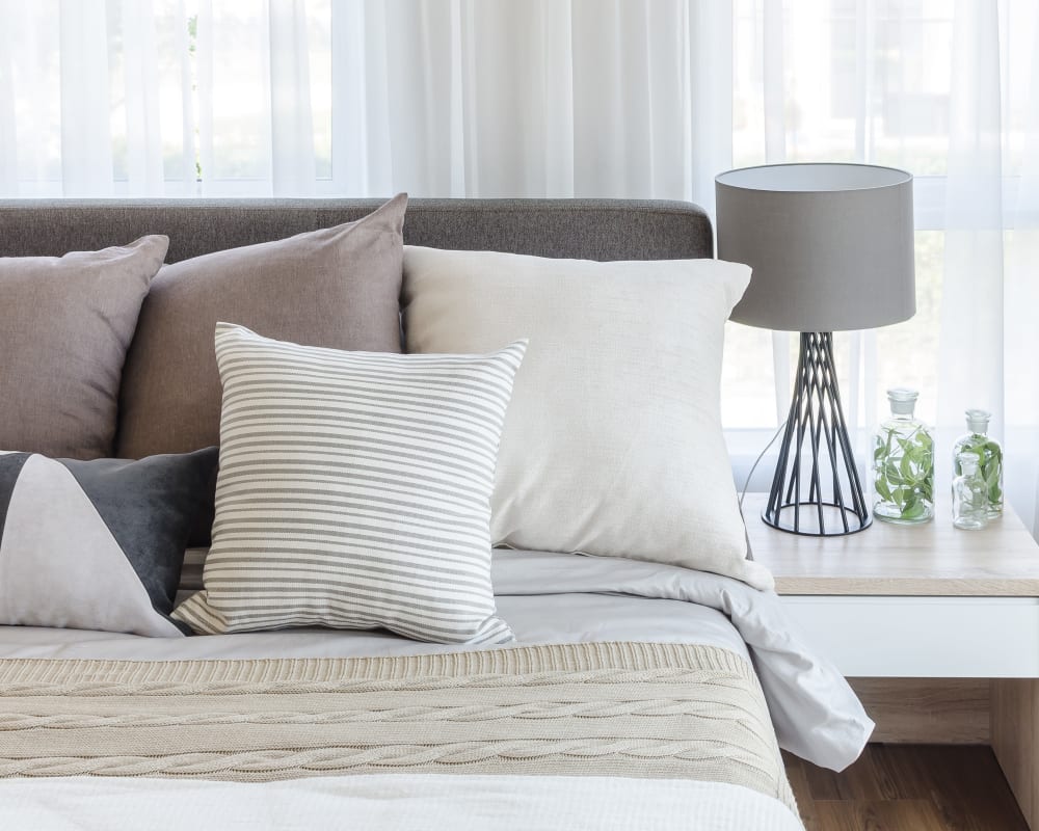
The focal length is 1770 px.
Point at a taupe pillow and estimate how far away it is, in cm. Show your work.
Position in the image: (263, 302)
Edges: (122, 400), (400, 234)
Apparent size = √((400 - 122)² + (400 - 234)²) = 324 px
Real size ≈ 47.9 cm
Distance = focal length × real size / apparent size = 1770 × 47.9 / 324 = 261.7 cm
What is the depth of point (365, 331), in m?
2.590
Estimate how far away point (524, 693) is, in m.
2.102
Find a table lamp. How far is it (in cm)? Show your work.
Position in the image: (818, 294)
Edges: (818, 166), (818, 534)
Apparent size = 534 - 166 = 368 px
Real size ≈ 55.7 cm
Distance = focal length × real size / apparent size = 1770 × 55.7 / 368 = 267.9 cm
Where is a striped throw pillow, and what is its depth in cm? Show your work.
Position in the image: (354, 491)
Edges: (180, 619), (523, 354)
Apparent size = √((523 - 180)² + (619 - 354)²) = 433 px
Real size ≈ 55.7 cm
Distance = focal length × real size / apparent size = 1770 × 55.7 / 433 = 227.7 cm
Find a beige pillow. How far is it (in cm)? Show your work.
Position in the image: (600, 399)
Edges: (484, 252), (755, 586)
Apparent size = √((755 - 484)² + (586 - 252)²) = 430 px
Real size ≈ 60.4 cm
Distance = focal length × real size / apparent size = 1770 × 60.4 / 430 = 248.6 cm
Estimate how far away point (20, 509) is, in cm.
228.1
